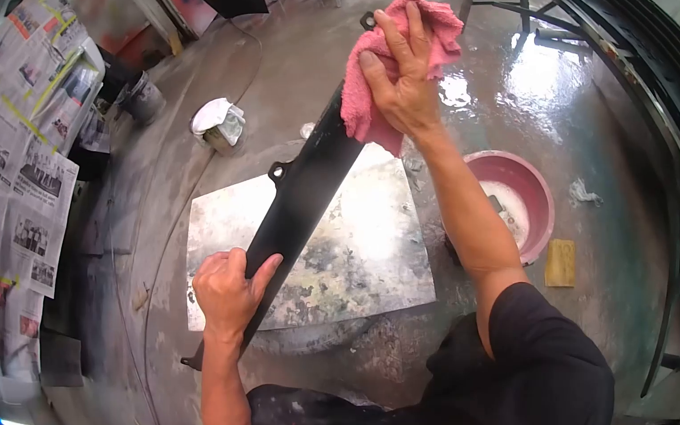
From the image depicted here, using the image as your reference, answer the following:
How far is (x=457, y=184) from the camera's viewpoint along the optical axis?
0.311 m

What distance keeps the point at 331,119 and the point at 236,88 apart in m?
1.373

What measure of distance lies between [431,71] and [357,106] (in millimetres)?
93

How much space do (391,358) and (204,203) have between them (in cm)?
72.7

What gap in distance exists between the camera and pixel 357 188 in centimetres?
65.7

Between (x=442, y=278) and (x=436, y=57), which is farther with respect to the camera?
(x=442, y=278)

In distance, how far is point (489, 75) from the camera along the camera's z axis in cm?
96.8

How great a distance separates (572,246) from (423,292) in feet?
1.728

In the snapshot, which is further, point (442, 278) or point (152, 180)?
point (152, 180)

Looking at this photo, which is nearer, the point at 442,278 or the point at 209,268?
the point at 209,268

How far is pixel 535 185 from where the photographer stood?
1.689ft

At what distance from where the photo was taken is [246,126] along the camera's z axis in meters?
1.187

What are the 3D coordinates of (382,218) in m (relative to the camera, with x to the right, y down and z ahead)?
(0.097, 0.014, 0.612)

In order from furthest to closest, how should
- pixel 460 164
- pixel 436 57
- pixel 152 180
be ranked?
pixel 152 180 → pixel 460 164 → pixel 436 57

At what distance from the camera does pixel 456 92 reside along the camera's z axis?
37.07 inches

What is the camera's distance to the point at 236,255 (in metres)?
0.310

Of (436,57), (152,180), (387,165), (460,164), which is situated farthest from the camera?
(152,180)

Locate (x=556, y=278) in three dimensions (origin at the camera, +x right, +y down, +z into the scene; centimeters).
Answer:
(61.3, 19.8, 58.3)

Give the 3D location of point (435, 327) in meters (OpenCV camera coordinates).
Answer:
(0.253, 0.317, 0.664)

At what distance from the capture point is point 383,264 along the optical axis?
0.569 metres

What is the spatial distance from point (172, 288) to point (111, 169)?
56.91 inches

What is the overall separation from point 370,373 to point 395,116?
2.254 ft

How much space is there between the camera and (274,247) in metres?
0.336
